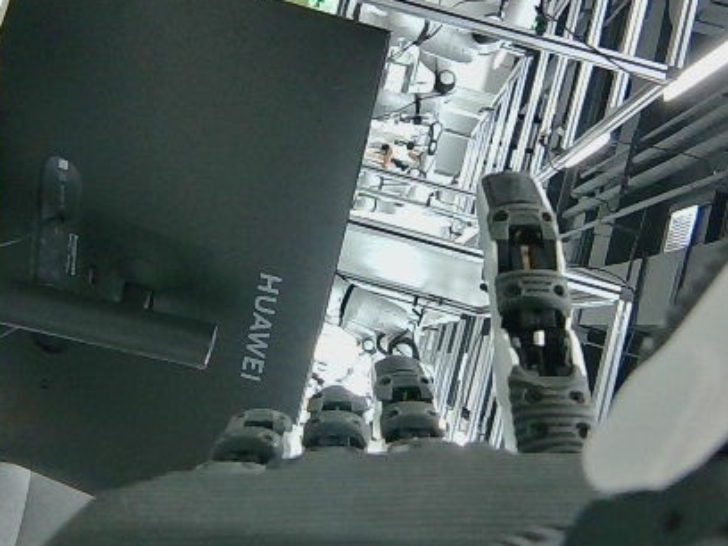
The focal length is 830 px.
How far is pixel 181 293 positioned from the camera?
0.71 meters

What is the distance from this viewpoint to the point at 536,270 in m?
0.18

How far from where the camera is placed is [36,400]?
2.645 feet

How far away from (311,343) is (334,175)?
15.3 centimetres

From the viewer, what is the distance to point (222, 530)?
8.4 centimetres

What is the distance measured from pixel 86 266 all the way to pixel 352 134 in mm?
275

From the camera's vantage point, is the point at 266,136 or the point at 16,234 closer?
the point at 266,136

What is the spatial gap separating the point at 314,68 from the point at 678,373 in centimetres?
56.4

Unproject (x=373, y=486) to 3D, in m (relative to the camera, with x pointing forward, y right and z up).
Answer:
(0.092, 0.001, -0.023)

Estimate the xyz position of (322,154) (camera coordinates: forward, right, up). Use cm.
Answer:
(63.9, -3.3, 9.2)

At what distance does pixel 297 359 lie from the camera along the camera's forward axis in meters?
0.72

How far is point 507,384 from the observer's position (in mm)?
180

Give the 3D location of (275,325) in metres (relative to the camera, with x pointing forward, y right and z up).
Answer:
(0.706, -0.075, -0.045)

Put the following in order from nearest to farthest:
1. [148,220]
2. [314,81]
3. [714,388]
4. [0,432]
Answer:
[714,388] < [314,81] < [148,220] < [0,432]

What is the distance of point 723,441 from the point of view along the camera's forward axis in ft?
0.24

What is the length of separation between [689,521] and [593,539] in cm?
1.0

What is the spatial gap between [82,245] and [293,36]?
27.0cm

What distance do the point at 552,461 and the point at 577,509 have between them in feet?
0.04

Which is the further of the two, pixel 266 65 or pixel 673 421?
pixel 266 65

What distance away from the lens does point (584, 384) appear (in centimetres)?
17.8

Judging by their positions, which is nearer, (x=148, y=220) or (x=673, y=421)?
(x=673, y=421)

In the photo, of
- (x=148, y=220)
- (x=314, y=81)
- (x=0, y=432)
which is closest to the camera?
(x=314, y=81)

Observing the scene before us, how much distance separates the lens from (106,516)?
0.282 ft
